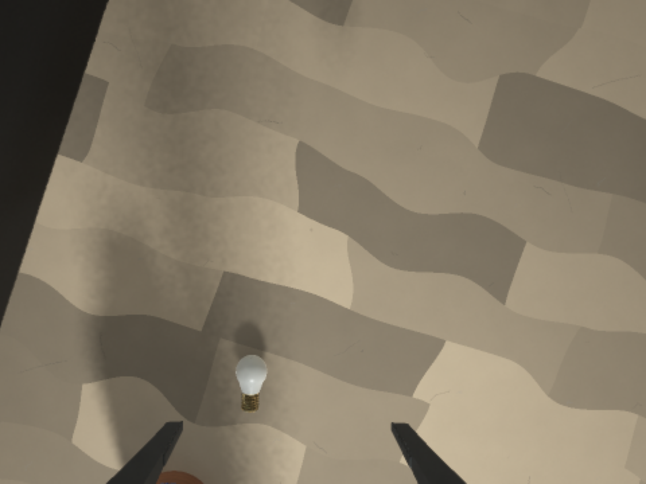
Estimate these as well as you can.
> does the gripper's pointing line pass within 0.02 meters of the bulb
no
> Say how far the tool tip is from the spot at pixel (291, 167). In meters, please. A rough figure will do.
0.20
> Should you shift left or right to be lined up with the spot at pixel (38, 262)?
left
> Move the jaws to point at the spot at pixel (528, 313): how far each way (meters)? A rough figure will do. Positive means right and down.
(+0.20, -0.01)
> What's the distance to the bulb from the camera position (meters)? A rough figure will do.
0.27
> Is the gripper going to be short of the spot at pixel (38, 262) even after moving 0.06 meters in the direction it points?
yes
